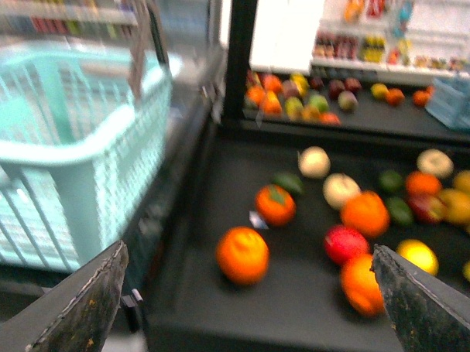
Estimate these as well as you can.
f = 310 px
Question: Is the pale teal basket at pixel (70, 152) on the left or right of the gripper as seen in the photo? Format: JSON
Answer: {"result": "left"}

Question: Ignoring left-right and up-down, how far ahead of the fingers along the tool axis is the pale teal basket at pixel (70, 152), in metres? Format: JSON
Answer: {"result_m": 0.143}

